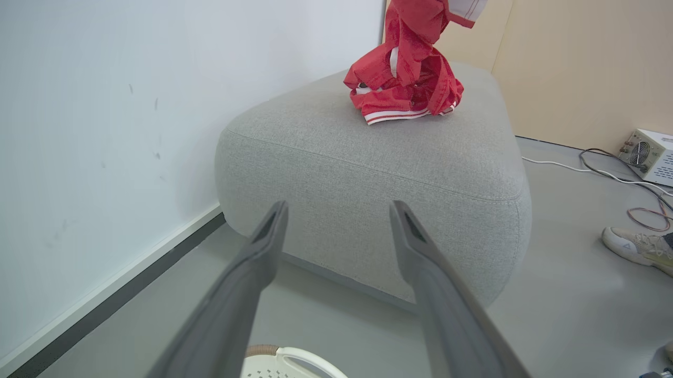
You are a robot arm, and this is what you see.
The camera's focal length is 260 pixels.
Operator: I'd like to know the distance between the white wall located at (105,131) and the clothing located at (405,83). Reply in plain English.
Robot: Roughly 48.9 cm in a straight line.
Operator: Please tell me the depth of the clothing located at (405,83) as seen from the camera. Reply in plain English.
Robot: It's 38.7 cm away.
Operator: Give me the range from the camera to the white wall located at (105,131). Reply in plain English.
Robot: About 39.7 cm.
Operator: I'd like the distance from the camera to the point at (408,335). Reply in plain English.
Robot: It's 50.5 cm away.
